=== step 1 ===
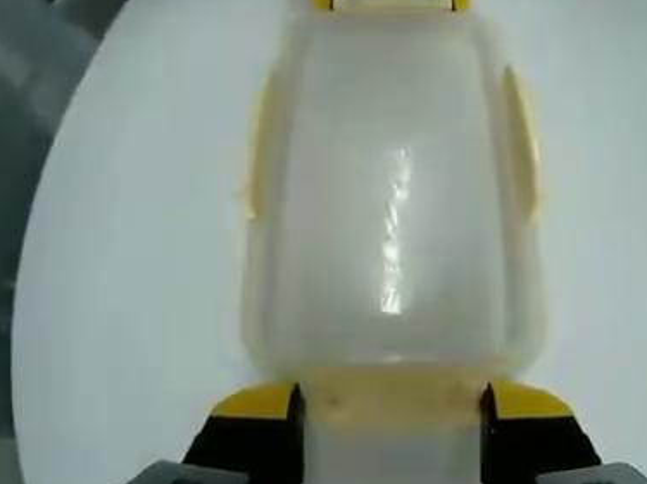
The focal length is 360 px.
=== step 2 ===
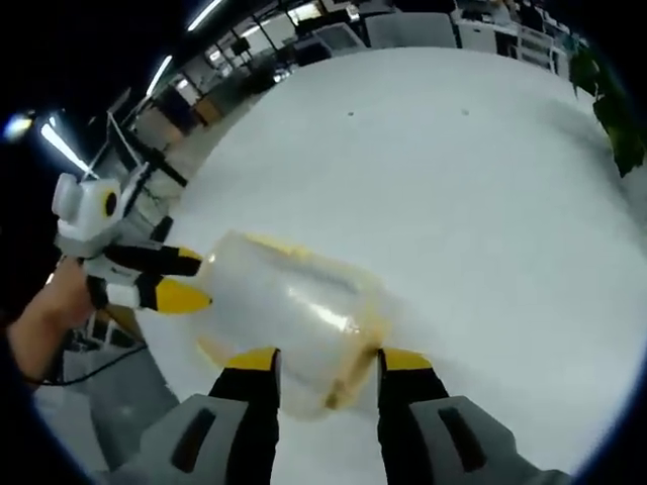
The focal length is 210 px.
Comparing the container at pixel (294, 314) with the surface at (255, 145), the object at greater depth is the surface at (255, 145).
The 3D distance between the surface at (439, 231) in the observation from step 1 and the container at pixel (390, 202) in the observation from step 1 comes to 2cm.
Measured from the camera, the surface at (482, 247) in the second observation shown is 17cm away.
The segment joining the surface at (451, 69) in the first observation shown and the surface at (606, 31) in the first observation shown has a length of 12cm.
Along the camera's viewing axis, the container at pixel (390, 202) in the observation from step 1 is 14cm out.
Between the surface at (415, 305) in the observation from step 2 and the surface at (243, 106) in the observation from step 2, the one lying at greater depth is the surface at (243, 106) in the observation from step 2.
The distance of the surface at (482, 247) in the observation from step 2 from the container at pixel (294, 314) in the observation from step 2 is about 20cm.
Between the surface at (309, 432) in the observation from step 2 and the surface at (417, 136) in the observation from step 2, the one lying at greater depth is the surface at (417, 136) in the observation from step 2.
